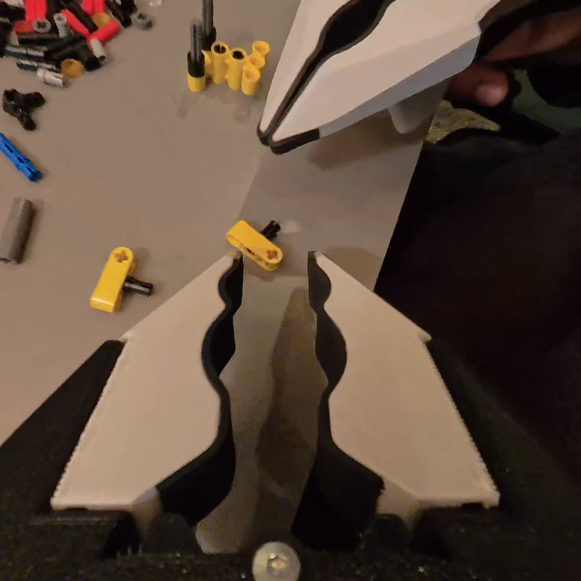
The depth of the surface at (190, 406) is 0.08 metres.
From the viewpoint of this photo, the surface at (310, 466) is 0.14 metres away.
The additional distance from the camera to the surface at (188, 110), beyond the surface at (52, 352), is 0.04 metres.
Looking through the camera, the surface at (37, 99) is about 0.17 metres away.
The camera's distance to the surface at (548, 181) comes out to 0.20 metres.
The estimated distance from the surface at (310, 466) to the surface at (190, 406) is 0.08 metres.
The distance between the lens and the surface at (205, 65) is 0.18 metres.
